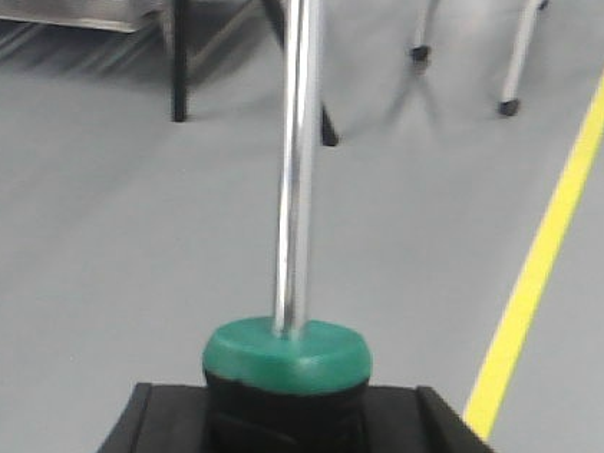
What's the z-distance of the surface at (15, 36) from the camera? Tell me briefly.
I'd estimate 10 feet.
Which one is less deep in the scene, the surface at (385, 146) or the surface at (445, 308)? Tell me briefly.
The surface at (445, 308), I think.
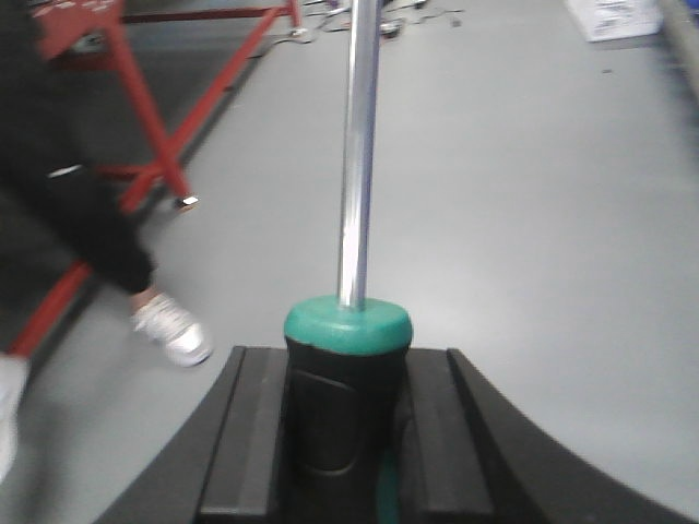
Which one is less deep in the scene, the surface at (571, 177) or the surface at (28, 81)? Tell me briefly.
The surface at (28, 81), I think.
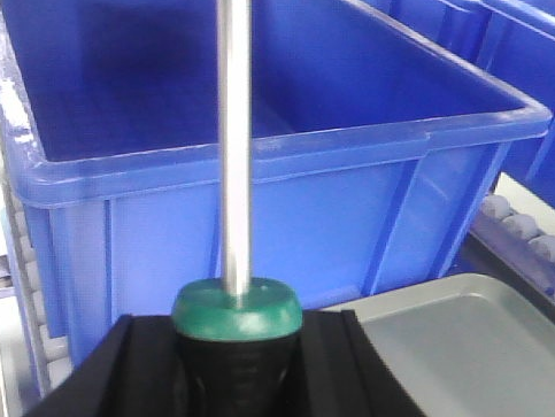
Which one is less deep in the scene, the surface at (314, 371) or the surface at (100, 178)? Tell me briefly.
The surface at (314, 371), I think.
